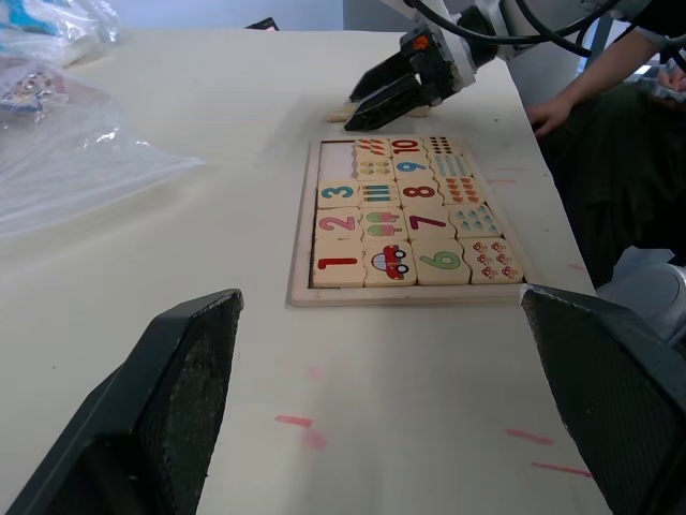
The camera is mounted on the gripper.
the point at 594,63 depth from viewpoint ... 92.6 cm
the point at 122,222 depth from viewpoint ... 27.2 cm
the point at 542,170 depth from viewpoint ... 32.3 cm
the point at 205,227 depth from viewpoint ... 26.7 cm
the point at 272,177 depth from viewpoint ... 31.8 cm
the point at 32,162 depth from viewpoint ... 31.6 cm
